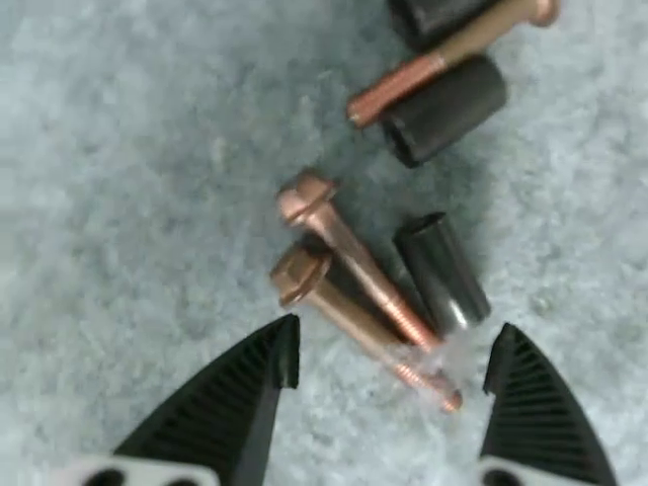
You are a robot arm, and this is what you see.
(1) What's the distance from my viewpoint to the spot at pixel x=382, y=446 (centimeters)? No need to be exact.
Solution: The depth is 15 cm.
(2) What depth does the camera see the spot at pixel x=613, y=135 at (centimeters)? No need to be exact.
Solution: About 15 cm.
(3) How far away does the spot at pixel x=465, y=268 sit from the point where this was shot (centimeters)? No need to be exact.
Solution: 13 cm, roughly.
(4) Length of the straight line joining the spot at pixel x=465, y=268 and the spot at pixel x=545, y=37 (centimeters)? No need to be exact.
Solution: Roughly 8 cm.
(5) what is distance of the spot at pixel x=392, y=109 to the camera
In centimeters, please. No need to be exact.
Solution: Maybe 13 cm.
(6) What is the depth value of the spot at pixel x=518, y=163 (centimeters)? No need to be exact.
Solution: 15 cm or so.
